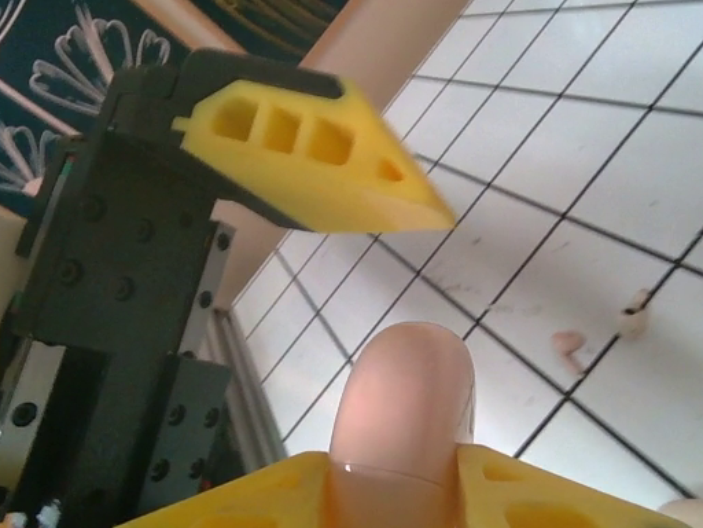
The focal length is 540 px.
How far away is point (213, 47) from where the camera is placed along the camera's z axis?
72.3 cm

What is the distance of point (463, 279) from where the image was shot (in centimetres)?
43.6

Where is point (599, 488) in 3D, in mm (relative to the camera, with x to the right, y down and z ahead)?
(128, 116, 270)

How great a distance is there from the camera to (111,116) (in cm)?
14.0

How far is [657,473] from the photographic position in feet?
0.83

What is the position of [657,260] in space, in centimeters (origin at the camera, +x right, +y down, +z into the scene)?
(18.4, -0.2, 31.6)

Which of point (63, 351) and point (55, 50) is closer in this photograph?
point (63, 351)

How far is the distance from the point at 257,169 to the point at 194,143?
0.055ft

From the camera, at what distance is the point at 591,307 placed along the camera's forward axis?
13.10 inches

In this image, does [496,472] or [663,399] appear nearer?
[496,472]

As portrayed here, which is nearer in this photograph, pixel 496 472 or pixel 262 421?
pixel 496 472

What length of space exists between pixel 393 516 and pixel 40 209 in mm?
116

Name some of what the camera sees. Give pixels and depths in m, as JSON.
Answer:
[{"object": "charging case", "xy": [400, 410], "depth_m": 0.083}]

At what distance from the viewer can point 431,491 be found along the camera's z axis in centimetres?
7.9

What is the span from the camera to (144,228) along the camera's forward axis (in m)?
0.15

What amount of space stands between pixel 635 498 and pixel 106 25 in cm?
72.8

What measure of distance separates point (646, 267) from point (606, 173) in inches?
3.65

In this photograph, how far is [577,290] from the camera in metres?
0.35
